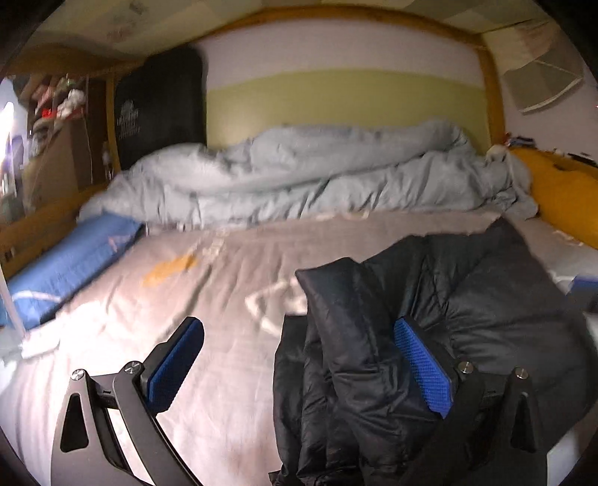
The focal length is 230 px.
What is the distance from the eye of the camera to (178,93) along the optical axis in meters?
0.728

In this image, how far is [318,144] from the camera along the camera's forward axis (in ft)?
1.957

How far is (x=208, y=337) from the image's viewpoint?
0.258m

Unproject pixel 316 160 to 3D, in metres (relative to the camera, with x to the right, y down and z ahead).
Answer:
(0.046, -0.237, 0.570)

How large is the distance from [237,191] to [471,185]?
71.1 cm

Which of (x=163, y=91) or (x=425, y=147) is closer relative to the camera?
(x=425, y=147)

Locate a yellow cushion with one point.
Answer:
(561, 202)

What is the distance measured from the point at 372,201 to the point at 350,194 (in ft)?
0.195

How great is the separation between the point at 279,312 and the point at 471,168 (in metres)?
0.773

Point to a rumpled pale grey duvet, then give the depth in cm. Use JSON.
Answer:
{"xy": [310, 179], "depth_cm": 58.5}

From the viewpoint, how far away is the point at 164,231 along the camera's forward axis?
0.693 metres

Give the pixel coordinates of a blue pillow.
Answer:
(71,269)

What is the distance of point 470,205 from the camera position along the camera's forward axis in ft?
1.801

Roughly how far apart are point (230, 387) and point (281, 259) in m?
0.287

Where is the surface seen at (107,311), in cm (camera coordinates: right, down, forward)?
(-35.0, 11.1, 30.2)

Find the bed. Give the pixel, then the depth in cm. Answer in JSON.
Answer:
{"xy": [232, 336], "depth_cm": 26.1}

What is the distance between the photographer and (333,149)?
22.85 inches

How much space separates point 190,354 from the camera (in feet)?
0.301

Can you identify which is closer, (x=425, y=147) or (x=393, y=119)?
(x=425, y=147)

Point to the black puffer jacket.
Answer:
[467,310]

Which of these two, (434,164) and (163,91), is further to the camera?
(163,91)

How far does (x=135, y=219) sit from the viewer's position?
639 millimetres
